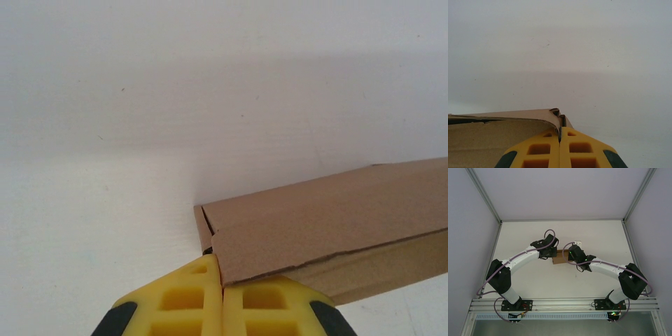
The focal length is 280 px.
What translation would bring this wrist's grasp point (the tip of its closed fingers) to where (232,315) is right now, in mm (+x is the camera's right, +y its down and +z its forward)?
(0, -3, -34)

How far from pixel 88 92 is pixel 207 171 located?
104mm

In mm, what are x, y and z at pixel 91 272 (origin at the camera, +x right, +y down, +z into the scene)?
(-93, 75, 195)

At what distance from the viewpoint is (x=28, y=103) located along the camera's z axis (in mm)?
193

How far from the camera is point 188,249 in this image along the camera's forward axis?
204 millimetres

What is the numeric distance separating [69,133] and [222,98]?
0.374ft

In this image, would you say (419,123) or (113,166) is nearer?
(113,166)

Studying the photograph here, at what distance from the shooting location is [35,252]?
0.625ft

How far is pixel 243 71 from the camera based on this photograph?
0.698 feet

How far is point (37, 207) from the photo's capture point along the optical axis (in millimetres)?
192

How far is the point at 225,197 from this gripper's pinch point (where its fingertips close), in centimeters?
11.6

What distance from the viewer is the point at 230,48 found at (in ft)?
0.695

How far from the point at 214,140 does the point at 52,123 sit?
0.384ft

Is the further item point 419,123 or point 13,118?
point 419,123

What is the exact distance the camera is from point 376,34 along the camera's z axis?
228mm

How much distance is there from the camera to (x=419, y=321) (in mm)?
224

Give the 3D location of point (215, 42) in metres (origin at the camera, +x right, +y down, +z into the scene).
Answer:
(-0.004, -0.097, 0.210)

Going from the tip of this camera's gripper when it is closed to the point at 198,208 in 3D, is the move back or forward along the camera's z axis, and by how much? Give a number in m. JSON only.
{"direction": "forward", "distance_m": 0.108}

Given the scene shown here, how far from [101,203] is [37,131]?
0.221ft

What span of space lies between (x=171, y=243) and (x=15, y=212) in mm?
110

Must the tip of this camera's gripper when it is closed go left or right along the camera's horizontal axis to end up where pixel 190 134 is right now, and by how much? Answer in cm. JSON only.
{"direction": "left", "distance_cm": 2.6}

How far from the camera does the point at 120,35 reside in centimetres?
20.2

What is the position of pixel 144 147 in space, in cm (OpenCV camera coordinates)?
(-5.7, -1.5, 20.2)

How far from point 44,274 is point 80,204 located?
0.055 meters
